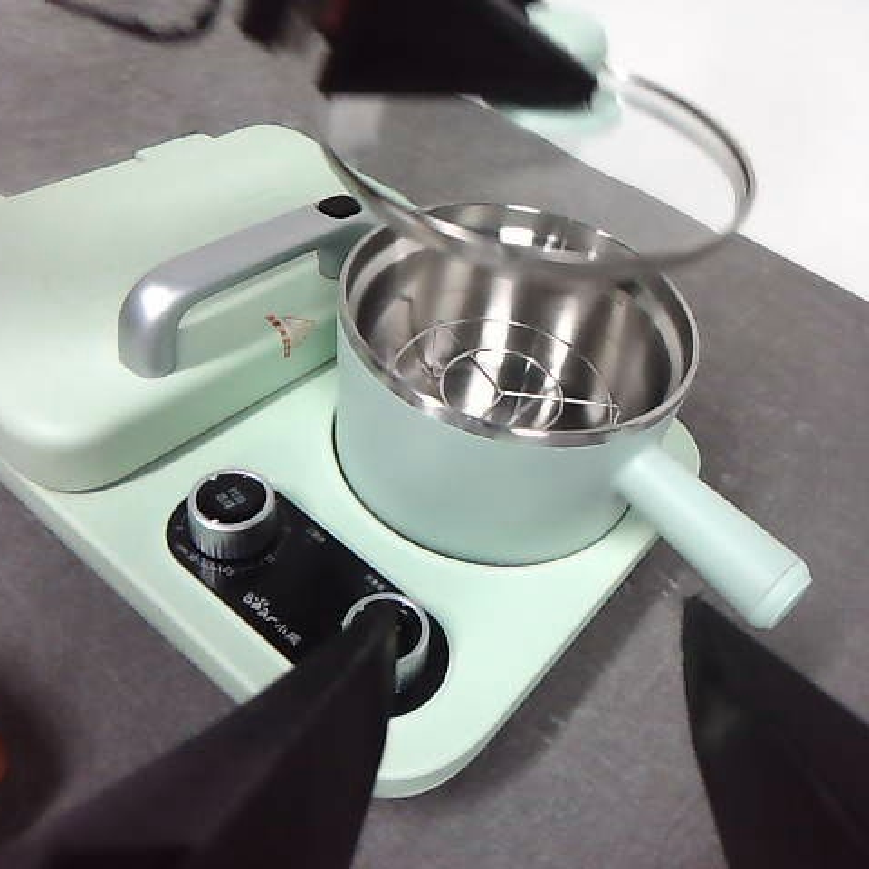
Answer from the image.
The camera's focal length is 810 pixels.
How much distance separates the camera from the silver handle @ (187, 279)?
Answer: 33.7 cm.
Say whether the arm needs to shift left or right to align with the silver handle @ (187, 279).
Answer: Left.
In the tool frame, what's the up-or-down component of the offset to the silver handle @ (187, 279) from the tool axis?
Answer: Up: 0.9 cm.
